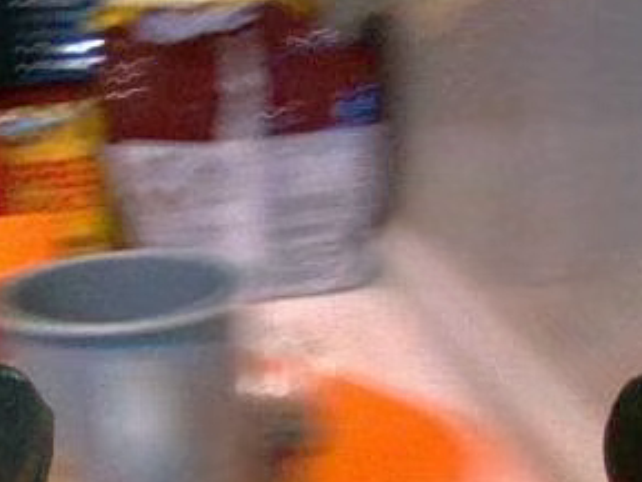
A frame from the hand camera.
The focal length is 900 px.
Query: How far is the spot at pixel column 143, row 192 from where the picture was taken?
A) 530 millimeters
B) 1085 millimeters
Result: A)
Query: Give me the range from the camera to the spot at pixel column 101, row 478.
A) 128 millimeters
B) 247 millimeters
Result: B)
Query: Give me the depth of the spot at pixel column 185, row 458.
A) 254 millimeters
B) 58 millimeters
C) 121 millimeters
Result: A)
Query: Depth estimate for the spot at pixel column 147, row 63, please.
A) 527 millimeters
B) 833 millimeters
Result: A)
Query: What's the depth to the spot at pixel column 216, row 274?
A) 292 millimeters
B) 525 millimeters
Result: A)
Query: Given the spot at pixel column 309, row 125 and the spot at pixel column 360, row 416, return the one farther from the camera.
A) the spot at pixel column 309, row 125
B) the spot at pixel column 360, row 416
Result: A)
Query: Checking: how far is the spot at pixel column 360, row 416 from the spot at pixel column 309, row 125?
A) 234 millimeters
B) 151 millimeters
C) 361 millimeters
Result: A)
